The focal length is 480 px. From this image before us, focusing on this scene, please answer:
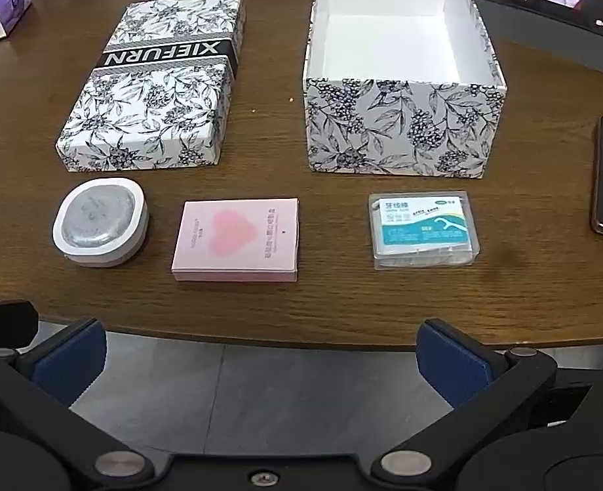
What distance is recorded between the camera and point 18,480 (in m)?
0.047

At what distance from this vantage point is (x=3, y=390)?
68mm

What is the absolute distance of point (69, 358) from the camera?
0.345ft

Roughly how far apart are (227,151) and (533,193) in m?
0.281

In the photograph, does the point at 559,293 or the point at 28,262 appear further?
the point at 28,262

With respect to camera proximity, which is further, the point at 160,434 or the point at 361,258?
the point at 160,434

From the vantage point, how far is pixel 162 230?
39.8cm

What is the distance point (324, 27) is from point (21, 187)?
0.370 metres

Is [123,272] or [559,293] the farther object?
[123,272]

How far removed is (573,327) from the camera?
325 mm

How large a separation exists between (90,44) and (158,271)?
402mm

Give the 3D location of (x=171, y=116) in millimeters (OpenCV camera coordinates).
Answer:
(-118, -117, 423)

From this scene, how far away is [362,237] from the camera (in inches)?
15.03

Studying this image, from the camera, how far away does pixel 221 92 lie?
44.4cm

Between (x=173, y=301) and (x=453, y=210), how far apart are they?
22.3 cm

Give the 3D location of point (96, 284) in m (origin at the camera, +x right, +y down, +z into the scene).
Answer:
(-0.166, 0.034, 0.371)

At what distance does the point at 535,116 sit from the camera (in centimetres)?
44.9

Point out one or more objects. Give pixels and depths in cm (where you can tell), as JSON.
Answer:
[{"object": "open patterned box", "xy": [400, 61], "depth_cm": 50.2}, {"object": "clear floss-pick box", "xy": [423, 228]}]
